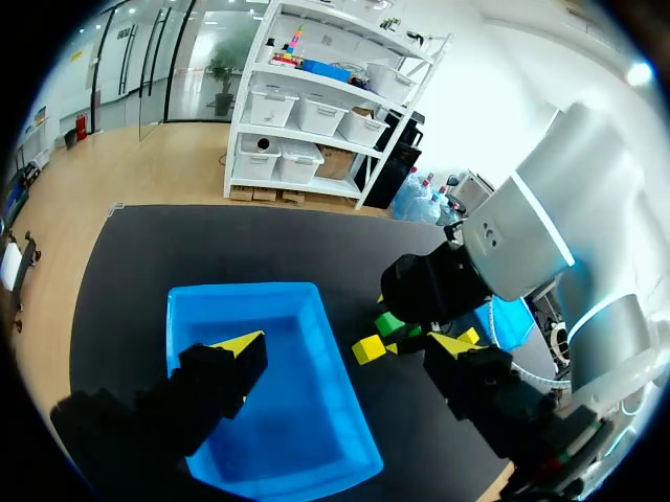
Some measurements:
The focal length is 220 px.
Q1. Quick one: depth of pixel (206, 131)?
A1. 194.2 cm

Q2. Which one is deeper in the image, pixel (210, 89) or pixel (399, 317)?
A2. Pixel (210, 89)

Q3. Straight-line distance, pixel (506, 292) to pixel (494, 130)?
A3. 317.9 cm

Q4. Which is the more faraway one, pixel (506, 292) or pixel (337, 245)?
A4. Pixel (337, 245)

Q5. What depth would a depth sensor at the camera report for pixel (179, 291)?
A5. 17.8 cm

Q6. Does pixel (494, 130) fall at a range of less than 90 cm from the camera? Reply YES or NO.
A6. NO

